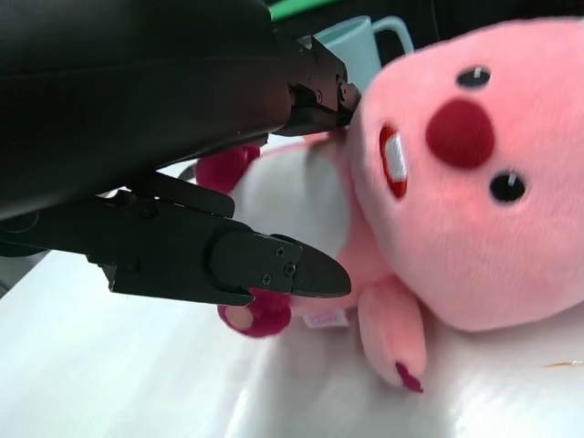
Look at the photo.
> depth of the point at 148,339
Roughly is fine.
26 centimetres
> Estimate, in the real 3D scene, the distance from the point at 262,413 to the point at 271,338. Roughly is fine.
4 centimetres
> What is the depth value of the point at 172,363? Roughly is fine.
23 centimetres
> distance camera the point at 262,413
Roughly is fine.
18 centimetres
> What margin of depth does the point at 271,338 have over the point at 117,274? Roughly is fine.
13 centimetres
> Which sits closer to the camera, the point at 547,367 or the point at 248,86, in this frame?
the point at 248,86
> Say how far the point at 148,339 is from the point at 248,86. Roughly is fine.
24 centimetres
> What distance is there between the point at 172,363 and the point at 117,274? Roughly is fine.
18 centimetres
